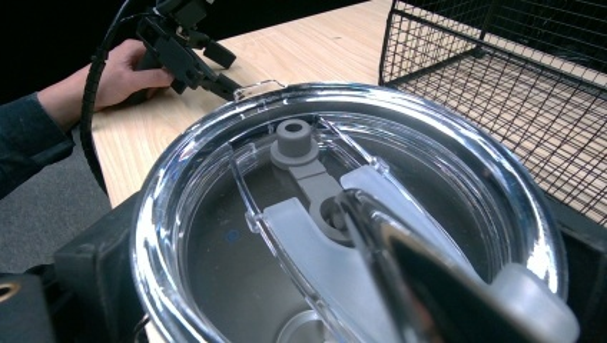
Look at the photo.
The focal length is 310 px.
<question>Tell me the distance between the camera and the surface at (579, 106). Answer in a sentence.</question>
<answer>The depth of the surface at (579, 106) is 35.6 cm.</answer>
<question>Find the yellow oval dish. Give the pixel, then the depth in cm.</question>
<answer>I don't see any yellow oval dish in this image.</answer>
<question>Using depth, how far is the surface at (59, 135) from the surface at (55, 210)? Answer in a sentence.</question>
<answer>The surface at (55, 210) lies at a distance from the surface at (59, 135) of about 101.9 cm.</answer>
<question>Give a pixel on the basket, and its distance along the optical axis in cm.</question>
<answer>(500, 86), 39.2 cm</answer>
